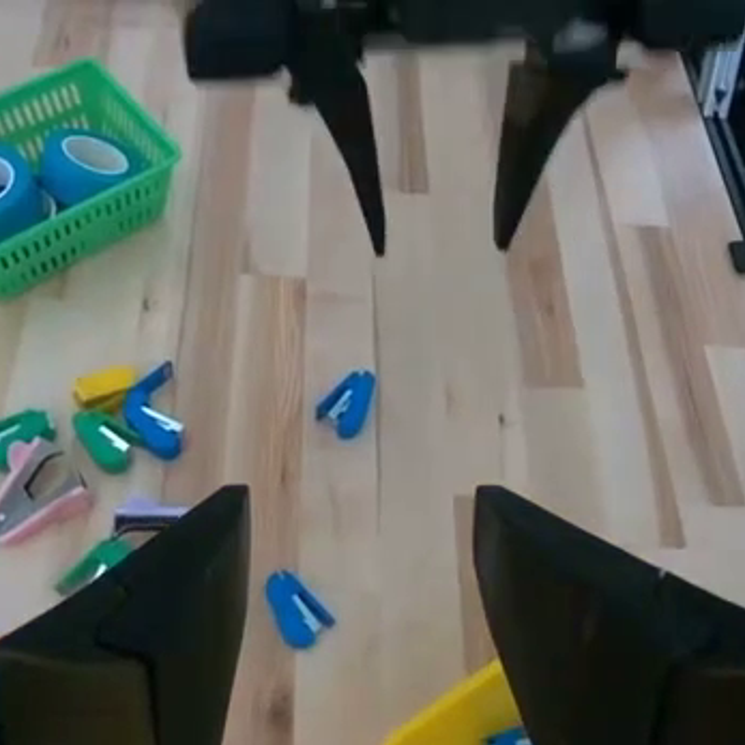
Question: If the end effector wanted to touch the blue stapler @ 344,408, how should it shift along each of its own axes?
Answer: 0.5 in right, 3.6 in down, 11.0 in forward

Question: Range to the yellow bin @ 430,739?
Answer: ~11.9 in

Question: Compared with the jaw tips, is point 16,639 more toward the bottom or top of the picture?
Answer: bottom

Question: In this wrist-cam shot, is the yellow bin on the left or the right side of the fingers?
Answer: right

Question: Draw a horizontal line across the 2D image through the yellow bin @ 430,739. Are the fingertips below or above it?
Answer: above

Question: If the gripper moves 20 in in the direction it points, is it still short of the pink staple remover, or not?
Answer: no

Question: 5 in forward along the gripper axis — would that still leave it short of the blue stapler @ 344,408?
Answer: yes

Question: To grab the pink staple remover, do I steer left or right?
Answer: left

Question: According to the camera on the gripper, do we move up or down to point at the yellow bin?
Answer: down

